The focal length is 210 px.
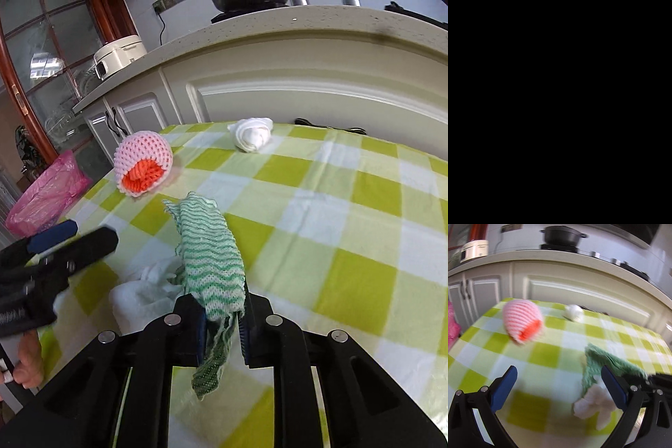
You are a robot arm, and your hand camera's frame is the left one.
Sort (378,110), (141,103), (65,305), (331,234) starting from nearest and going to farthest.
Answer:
(331,234), (65,305), (378,110), (141,103)

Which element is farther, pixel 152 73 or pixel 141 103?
pixel 141 103

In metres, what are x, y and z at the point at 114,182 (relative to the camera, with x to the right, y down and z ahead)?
(-0.199, -0.076, 0.349)

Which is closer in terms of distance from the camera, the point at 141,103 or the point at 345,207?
the point at 345,207

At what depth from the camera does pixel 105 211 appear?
0.290 m

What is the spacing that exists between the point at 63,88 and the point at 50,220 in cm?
108.2

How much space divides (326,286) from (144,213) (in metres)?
0.219

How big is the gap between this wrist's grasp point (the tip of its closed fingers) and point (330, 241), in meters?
0.097

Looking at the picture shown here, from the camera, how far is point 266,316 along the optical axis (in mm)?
80

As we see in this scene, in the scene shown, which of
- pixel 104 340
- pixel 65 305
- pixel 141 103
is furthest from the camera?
pixel 141 103

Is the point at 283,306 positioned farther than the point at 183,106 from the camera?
No

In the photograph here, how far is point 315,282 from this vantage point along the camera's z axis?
0.140 meters

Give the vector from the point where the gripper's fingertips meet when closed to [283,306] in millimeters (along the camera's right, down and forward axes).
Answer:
(42, 18, 7)

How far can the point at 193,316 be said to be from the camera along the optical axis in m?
0.082

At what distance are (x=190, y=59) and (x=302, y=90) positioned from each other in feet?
0.782

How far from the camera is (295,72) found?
264 mm

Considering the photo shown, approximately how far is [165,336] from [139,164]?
9.11 inches

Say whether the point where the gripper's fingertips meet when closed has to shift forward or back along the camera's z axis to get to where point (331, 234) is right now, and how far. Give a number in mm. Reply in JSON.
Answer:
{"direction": "forward", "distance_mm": 33}

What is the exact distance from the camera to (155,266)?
0.184m

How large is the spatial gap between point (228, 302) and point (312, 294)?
0.252 feet

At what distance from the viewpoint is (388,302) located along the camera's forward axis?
0.110m

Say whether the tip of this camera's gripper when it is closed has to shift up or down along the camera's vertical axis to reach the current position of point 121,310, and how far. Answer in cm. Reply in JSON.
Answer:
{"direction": "down", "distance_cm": 3.4}

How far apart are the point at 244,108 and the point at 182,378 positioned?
430 mm

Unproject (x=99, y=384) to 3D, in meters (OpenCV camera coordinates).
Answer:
(-0.037, 0.047, 0.041)

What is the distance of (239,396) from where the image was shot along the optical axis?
0.100 metres

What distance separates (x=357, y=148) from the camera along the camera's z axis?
0.232m

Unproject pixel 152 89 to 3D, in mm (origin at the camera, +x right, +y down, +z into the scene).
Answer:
(-192, -364, 465)
